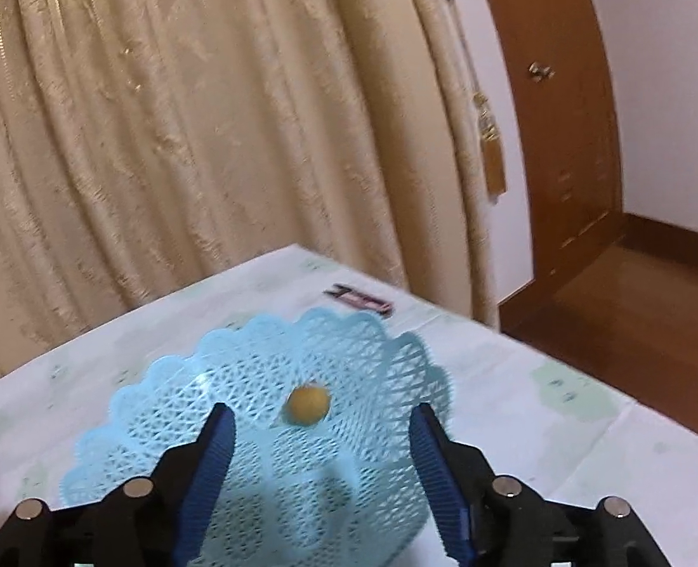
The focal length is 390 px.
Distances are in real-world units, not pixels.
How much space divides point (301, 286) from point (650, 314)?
5.262 ft

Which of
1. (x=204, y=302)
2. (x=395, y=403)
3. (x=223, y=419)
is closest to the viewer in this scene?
(x=223, y=419)

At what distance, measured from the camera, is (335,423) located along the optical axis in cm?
22.8

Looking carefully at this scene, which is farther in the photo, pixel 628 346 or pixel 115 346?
pixel 628 346

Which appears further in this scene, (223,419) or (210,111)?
(210,111)

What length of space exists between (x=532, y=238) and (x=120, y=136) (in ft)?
4.488

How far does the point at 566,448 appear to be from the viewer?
17.0 centimetres

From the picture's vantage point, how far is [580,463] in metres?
0.158

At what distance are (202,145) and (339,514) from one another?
0.711 m

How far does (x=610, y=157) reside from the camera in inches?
64.55

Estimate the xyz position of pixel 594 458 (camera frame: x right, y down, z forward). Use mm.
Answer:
(130, 86, 158)

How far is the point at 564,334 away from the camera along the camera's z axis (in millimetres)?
1352

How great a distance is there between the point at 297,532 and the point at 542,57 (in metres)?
1.651

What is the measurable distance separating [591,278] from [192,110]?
179.8 centimetres

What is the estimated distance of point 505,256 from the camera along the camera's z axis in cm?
130.5

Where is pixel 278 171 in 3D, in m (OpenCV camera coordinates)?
(-0.140, -0.229, 0.762)

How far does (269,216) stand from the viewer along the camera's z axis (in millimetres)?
808

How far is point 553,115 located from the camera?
1.302 m

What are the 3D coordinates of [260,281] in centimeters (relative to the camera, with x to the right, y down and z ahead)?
(-11.0, -0.3, 48.0)

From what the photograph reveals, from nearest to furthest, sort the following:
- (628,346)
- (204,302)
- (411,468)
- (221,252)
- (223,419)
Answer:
(223,419) < (411,468) < (204,302) < (221,252) < (628,346)

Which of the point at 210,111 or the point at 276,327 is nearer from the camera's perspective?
the point at 276,327

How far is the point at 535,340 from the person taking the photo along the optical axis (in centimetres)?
136.5

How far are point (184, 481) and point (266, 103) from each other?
2.414 feet
